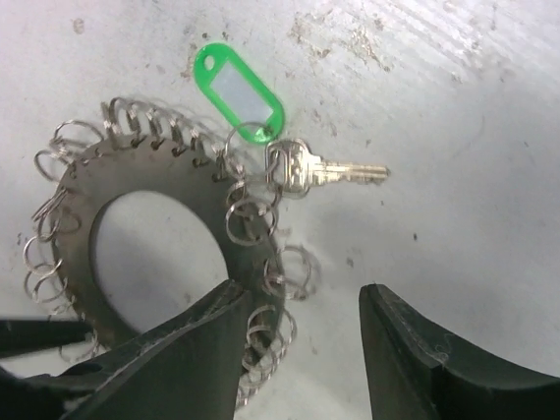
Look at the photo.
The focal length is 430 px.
The z-distance from the camera to the green tag is 7.1 inches.
The real-world length of the green tag comes to approximately 1.9 inches.
The green tag measures 0.9 inches across.
The distance of the green tag at (234, 89) from the silver key at (311, 171) is about 1.9 inches.
Measured from the camera, the silver key is 7.1 inches away.
